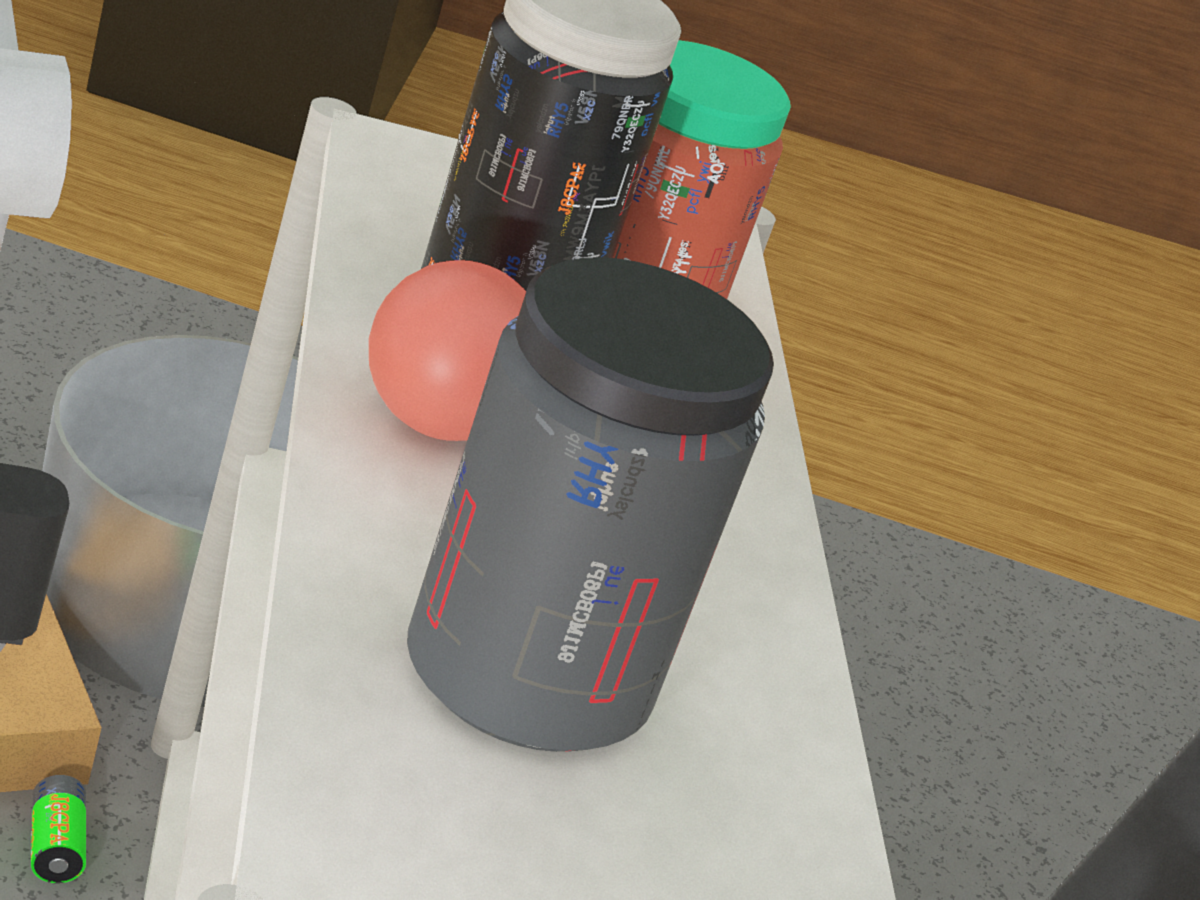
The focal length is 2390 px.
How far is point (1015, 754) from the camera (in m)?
1.484
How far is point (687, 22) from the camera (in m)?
3.768
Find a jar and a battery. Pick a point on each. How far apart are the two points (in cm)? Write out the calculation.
Jar: at (555, 134), depth ≈ 86.7 cm
Battery: at (58, 829), depth ≈ 115.4 cm
Offset in the image plane ≈ 38.7 cm
Depth offset = 115.4 - 86.7 = 28.7 cm
Distance = √(offset in the image plane² + depth offset²) = √(38.7² + 28.7²) = 48.2 cm
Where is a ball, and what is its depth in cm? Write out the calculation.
Location: (440, 343)
Edge pixels: (403, 421), (468, 261)
Size in pixels = √((468 - 403)² + (421 - 261)²) = 173 px
True size ≈ 6.1 cm
Depth = focal length · true size / size in pixels = 2390 · 6.1 / 173 = 84.3 cm
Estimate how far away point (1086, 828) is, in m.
1.442
